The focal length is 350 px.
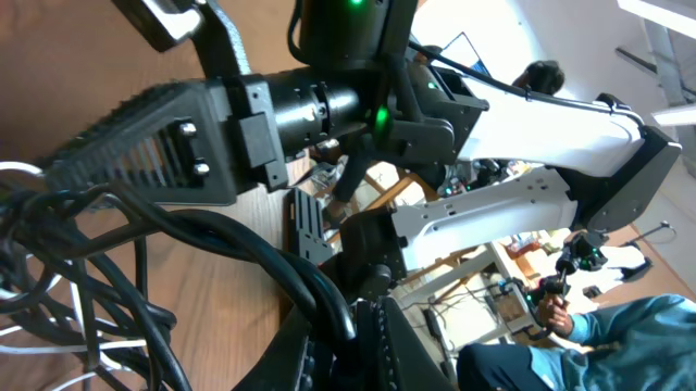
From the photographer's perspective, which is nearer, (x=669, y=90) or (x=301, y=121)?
(x=301, y=121)

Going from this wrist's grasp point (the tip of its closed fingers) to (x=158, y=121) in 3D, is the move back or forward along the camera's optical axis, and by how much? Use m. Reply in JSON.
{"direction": "forward", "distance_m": 0.067}

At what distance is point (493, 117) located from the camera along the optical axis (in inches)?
10.73

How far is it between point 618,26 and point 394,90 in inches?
177.00

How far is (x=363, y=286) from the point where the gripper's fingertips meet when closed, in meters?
0.294

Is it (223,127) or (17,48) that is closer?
(223,127)

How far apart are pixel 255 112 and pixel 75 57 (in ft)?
1.366

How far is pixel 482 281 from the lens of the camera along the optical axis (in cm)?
272.3

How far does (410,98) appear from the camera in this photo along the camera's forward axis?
9.28 inches

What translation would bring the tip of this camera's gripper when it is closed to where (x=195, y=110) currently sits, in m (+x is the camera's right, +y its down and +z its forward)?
(-0.074, -0.075, 0.073)

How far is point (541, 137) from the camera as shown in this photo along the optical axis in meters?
0.297

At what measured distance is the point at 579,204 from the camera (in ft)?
1.203

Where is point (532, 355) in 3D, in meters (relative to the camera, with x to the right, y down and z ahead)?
(0.566, 0.499, 1.090)

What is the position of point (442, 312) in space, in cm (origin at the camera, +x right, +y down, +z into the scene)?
(65.0, 83.1, 251.0)

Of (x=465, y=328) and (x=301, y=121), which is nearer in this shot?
(x=301, y=121)

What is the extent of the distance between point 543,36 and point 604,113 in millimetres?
4600

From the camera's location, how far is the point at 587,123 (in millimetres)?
302

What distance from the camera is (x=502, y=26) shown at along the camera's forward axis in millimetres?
3973

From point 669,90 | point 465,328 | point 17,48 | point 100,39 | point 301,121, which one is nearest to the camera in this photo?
point 301,121

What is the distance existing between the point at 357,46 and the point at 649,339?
136.1 centimetres

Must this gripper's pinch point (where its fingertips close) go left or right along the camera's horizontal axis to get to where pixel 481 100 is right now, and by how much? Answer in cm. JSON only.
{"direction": "right", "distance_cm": 10.0}

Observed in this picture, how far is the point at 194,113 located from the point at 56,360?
22.6 centimetres

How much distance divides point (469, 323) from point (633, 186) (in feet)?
8.426

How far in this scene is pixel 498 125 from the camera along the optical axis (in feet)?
0.912

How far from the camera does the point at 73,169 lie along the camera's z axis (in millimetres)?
152

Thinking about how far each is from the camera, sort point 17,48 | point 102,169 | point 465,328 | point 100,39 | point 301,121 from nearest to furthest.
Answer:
1. point 102,169
2. point 301,121
3. point 17,48
4. point 100,39
5. point 465,328

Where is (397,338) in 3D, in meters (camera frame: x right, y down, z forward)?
(0.009, 0.027, 0.067)
